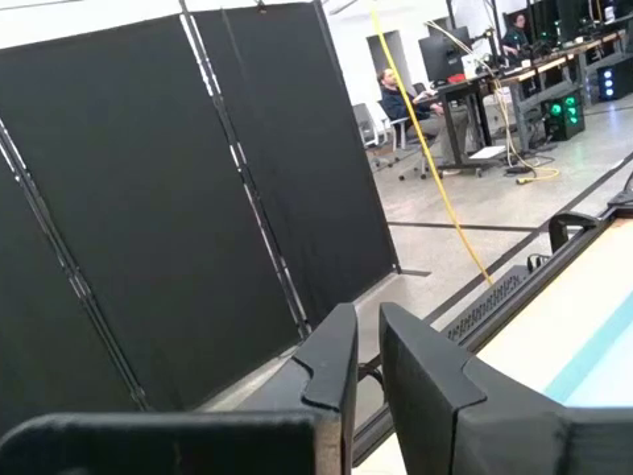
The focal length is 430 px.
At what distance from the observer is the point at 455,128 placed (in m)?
4.554

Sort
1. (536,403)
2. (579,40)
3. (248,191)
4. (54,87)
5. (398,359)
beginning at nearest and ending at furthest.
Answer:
(536,403), (398,359), (54,87), (248,191), (579,40)

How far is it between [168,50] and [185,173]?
490 mm

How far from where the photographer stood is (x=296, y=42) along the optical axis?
2.081 meters

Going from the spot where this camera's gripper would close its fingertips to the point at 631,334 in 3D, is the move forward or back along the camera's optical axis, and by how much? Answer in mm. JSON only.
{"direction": "forward", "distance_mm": 348}

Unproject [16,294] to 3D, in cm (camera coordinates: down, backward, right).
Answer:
(20.1, -149.1, -105.0)

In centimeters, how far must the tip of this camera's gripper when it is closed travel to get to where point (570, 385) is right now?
41.0

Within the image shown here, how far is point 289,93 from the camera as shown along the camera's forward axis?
2.080 m

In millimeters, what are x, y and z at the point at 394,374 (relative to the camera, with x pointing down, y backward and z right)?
(28, -88, 16)

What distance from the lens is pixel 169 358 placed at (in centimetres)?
177.8

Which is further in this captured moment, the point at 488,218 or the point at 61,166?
the point at 488,218

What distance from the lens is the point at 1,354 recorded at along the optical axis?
1.480 meters

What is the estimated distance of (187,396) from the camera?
183.0 centimetres

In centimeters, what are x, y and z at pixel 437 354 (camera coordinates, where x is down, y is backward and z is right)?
(2.1, -7.5, 2.1)

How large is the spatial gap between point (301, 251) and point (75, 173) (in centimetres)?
105.6

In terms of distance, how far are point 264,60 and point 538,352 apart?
6.051 feet

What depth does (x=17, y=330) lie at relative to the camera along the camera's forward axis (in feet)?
4.917

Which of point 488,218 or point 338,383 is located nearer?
point 338,383

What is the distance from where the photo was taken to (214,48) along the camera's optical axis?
184.1cm

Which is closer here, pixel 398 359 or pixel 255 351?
pixel 398 359

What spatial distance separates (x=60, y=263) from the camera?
61.24 inches

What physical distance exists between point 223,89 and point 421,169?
3514 mm

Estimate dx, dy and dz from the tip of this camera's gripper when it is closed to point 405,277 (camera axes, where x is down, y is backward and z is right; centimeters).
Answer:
(23.0, -253.7, 54.1)

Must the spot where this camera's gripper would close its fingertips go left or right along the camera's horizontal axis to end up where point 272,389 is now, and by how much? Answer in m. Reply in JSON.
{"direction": "left", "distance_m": 0.018}

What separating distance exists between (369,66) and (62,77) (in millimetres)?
3824

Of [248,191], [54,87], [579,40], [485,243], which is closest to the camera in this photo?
[54,87]

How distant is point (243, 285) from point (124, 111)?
875 mm
